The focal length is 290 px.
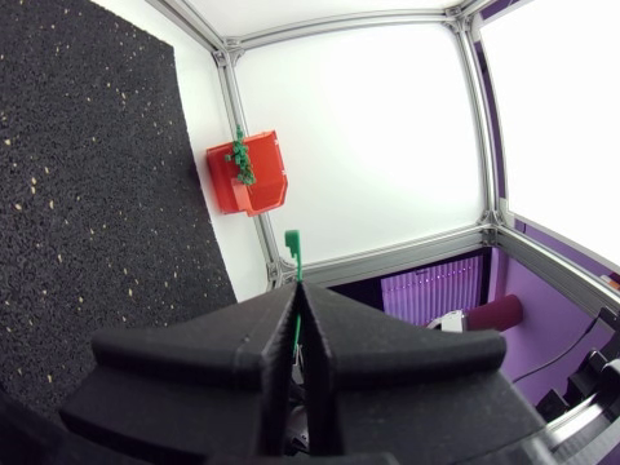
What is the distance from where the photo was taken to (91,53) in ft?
0.600

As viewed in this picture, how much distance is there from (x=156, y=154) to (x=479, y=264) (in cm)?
326.1

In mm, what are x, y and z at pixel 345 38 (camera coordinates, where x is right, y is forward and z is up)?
(110, 711, 560)

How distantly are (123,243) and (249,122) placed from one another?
652 millimetres

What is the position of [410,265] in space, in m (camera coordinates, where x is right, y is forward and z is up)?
(0.323, 0.905, -0.109)

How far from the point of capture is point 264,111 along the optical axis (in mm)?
783

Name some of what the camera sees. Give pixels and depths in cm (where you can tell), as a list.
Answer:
- red box (265, 181): 71.8 cm
- cable tie (291, 242)

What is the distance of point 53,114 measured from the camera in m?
0.145

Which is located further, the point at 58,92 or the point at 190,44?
the point at 190,44

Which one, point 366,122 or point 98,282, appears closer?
point 98,282

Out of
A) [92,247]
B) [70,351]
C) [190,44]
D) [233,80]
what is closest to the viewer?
[70,351]

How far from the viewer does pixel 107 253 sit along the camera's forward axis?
0.675ft

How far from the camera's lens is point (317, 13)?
0.637 meters

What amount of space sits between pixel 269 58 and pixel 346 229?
565mm

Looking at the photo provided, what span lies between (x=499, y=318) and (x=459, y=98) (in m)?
2.399

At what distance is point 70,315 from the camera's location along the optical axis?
5.80 inches

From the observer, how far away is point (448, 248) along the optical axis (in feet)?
2.923

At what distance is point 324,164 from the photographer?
2.737ft
